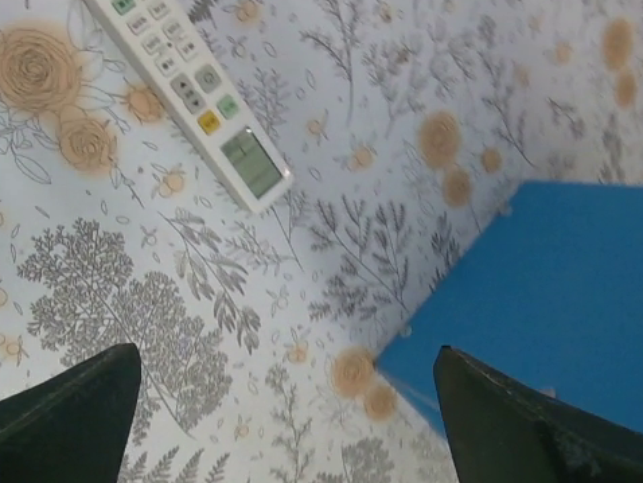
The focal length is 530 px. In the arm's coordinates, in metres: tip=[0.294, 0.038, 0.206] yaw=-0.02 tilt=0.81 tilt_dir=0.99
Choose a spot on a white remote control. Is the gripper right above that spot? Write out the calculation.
White remote control: pixel (133, 3)
Going straight down, the gripper lands at: (136, 265)
Error right in the picture ≈ 0.000 m
Error up in the picture ≈ 0.136 m
Picture right, in the arm's axes = (cos(yaw), sin(yaw)) = (cos(-0.02), sin(-0.02)) = (1.000, -0.020)
Picture up, in the arm's axes = (-sin(yaw), cos(yaw)) = (0.020, 1.000)
Move = error right × picture right + error up × picture up = 0.000 × (1.000, -0.020) + 0.136 × (0.020, 1.000) = (0.003, 0.136) m
New position = tip + move = (0.294, 0.038) + (0.003, 0.136) = (0.297, 0.174) m
Length of the move = √(0.003² + 0.136²) = 0.136 m
Lined up (within 0.02 m)? 0.136 ≥ 0.02, so no
